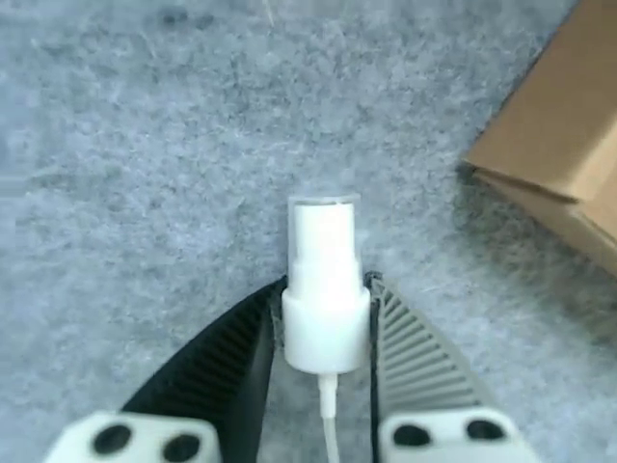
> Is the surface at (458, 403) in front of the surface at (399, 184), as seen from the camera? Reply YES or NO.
YES
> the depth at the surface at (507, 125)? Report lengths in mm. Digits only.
100
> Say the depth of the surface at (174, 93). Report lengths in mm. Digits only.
105
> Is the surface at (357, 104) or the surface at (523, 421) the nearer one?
surface at (357, 104)
